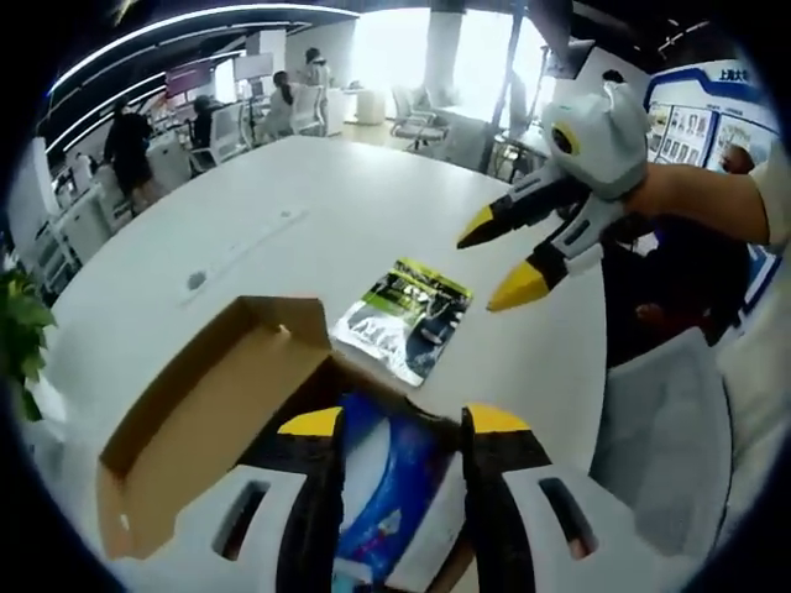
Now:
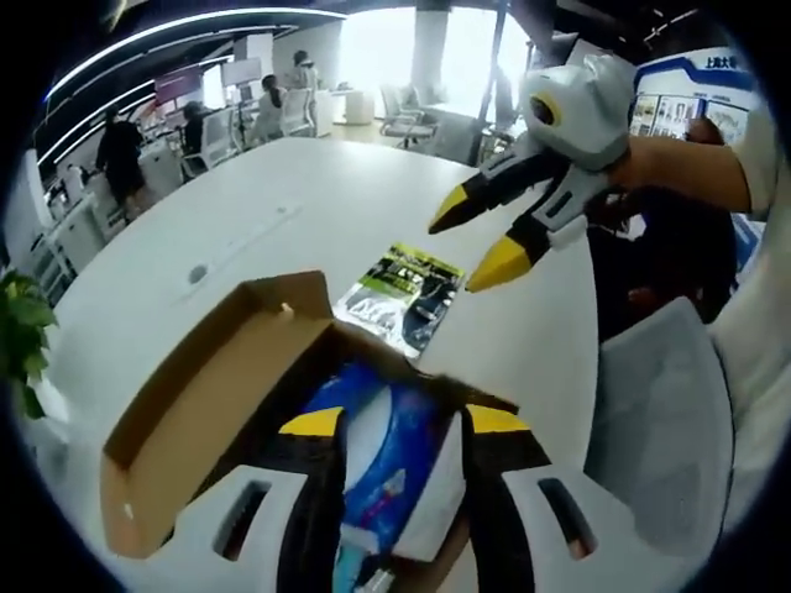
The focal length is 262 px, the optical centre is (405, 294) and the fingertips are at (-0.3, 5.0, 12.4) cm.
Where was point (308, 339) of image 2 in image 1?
[305, 371]
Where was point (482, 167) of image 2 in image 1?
[508, 188]
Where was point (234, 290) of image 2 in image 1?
[231, 304]
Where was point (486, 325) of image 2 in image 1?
[492, 350]
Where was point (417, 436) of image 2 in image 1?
[414, 473]
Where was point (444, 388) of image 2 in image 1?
[444, 428]
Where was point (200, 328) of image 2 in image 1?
[198, 339]
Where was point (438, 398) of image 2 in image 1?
[437, 433]
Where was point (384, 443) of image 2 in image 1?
[381, 483]
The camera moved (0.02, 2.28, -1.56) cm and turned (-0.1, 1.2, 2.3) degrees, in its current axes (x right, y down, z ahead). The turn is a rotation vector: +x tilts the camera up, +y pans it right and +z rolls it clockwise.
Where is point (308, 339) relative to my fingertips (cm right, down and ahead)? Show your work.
Match in image 1: (305, 371)
Lens distortion: too large to triangulate
Depth by eye ≈ 18.4 cm
Right of the camera ≈ -7.2 cm
Down from the camera ≈ 3.4 cm
From the fingertips = (right, down, depth) − fingertips = (-7.2, 3.4, 18.4) − (-0.3, 5.0, 12.4) = (-6.9, -1.6, 6.0) cm
If I closed now, would that point be between the fingertips? no
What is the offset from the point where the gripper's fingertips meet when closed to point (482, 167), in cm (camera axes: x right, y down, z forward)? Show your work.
Match in image 1: (508, 188)
Lens distortion: too large to triangulate
Depth by eye ≈ 19.5 cm
Right of the camera ≈ 6.5 cm
Down from the camera ≈ -10.7 cm
From the fingertips = (right, down, depth) − fingertips = (6.5, -10.7, 19.5) − (-0.3, 5.0, 12.4) = (6.8, -15.7, 7.1) cm
If I closed now, would that point be between the fingertips? no
